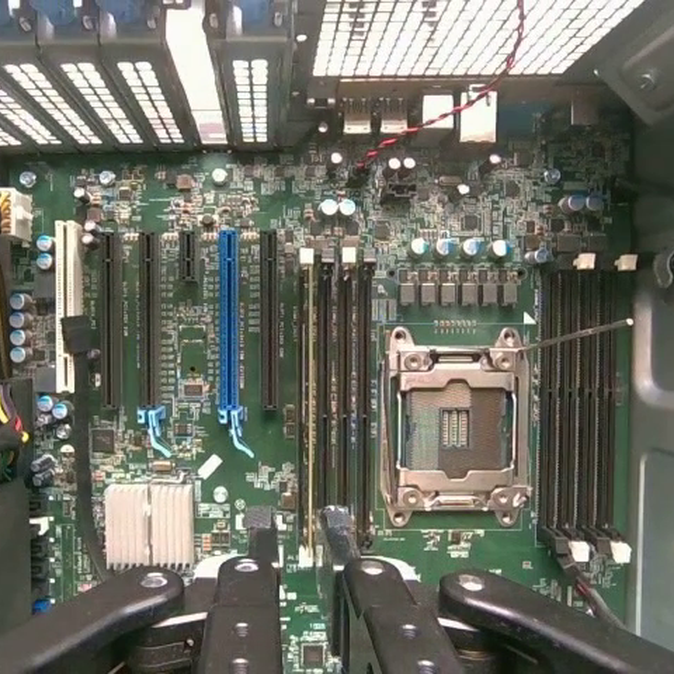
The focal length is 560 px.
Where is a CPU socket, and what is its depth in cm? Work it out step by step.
Position in the image: (454, 406)
Edge pixels: (454, 347), (454, 510)
Apparent size = 510 - 347 = 163 px
Actual size ≈ 8.3 cm
Depth = focal length × actual size / apparent size = 560 × 8.3 / 163 = 28.5 cm
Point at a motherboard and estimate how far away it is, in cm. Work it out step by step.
Position in the image: (426, 424)
Edge pixels: (38, 427), (628, 369)
Apparent size = √((628 - 38)² + (427 - 369)²) = 593 px
Actual size ≈ 30.6 cm
Depth = focal length × actual size / apparent size = 560 × 30.6 / 593 = 28.9 cm
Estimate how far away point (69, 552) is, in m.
0.292
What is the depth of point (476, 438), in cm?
28.3
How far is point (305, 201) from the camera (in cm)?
28.5
